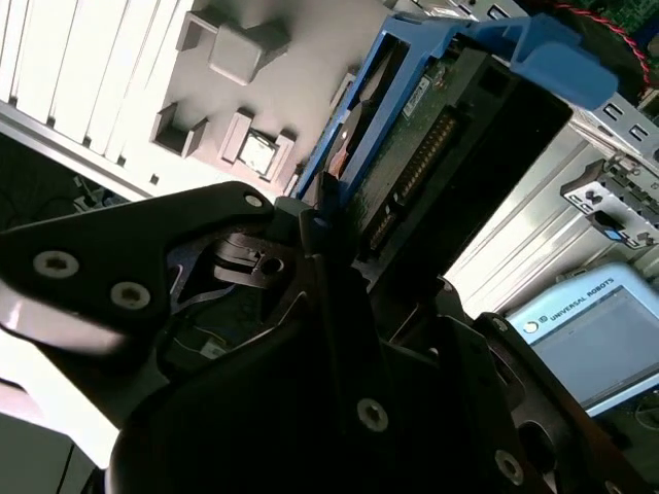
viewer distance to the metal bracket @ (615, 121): 232 mm
